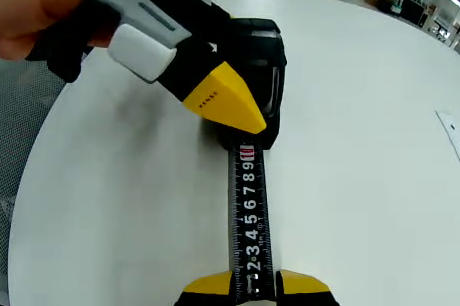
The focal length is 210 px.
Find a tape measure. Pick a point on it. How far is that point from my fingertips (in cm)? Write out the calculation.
Where the fingertips would meet: pixel (264, 268), depth: about 12.5 cm
Tape measure: pixel (253, 272), depth: about 10.8 cm
Forward = object depth - fingertip depth = 10.8 - 12.5 = -1.7 cm
Right of the fingertips: about -0.7 cm
Down from the fingertips: about -0.6 cm
Total distance = sqrt(forward^2 + right^2 + down^2) = sqrt((-1.7)^2 + (-0.7)^2 + (-0.6)^2) = 1.9 cm
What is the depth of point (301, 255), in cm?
13.5
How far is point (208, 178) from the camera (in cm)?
15.6
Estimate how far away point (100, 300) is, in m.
0.104
